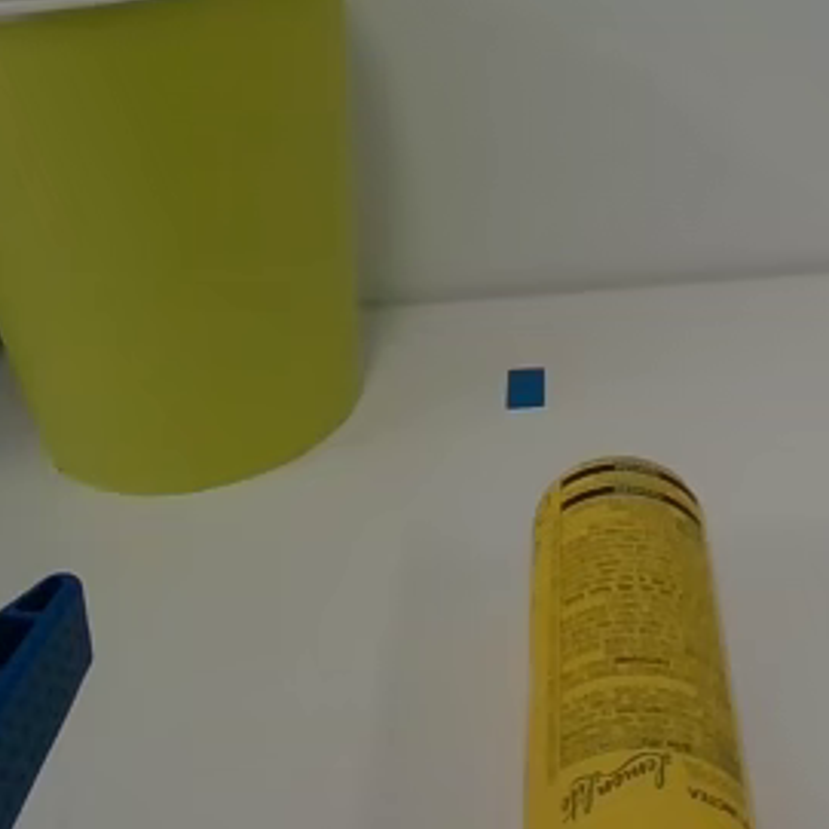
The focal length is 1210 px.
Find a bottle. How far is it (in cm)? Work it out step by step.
Position in the image: (637, 708)
Endpoints: (524, 796), (750, 796)
Size in the image = 750 - 524 = 226 px
Physical size ≈ 6.0 cm
Depth = focal length * physical size / size in the image = 1210 * 6.0 / 226 = 32.1 cm
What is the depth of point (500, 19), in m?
0.628
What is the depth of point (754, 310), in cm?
65.9
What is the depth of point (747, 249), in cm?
69.0
